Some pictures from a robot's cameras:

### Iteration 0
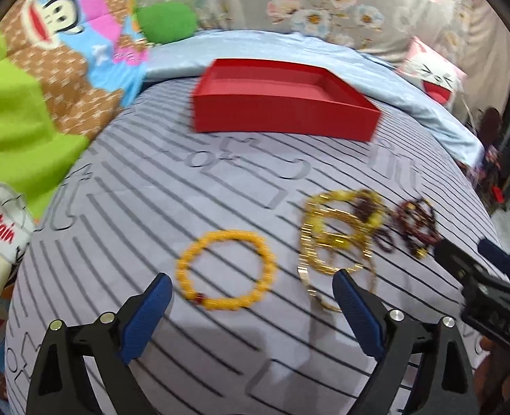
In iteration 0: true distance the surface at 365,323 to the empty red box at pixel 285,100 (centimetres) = 21.8

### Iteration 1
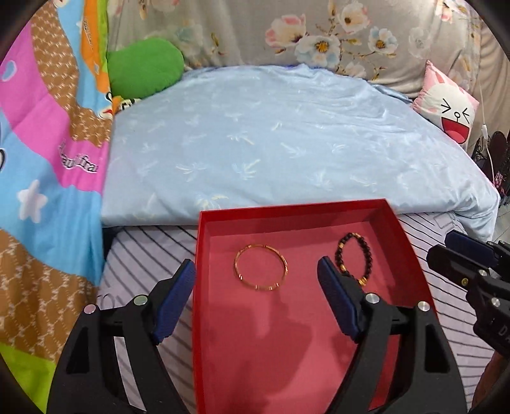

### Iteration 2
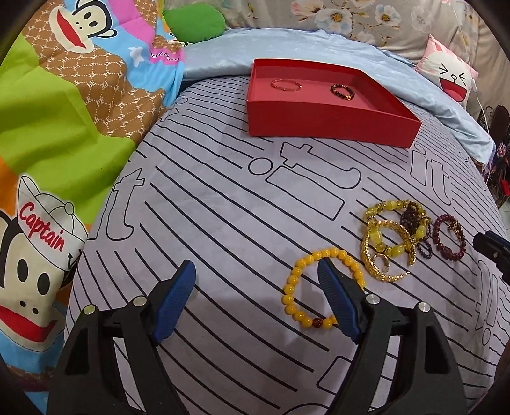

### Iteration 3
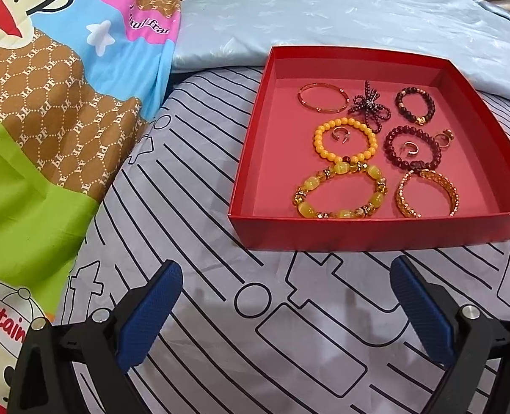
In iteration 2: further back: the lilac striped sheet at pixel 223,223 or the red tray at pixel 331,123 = red tray
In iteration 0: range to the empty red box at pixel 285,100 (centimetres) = 21.0
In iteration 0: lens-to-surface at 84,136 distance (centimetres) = 22.7
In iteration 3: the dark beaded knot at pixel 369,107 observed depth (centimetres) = 24.1
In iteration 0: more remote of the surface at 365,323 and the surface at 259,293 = surface at 259,293
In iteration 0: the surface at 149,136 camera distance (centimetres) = 23.3
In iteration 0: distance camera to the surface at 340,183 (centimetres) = 19.9
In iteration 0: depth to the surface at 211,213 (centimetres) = 16.6
